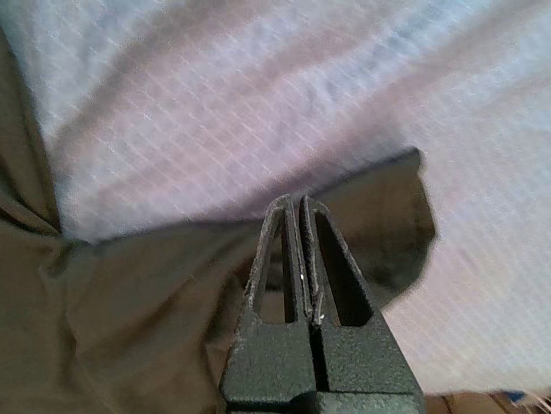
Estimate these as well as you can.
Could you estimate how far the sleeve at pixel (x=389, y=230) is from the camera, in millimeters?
206 millimeters
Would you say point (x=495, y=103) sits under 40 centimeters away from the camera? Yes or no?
yes
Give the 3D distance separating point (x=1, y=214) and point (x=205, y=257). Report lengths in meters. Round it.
0.09 meters
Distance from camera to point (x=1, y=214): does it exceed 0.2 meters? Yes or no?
no
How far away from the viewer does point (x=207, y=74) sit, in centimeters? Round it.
16 centimeters
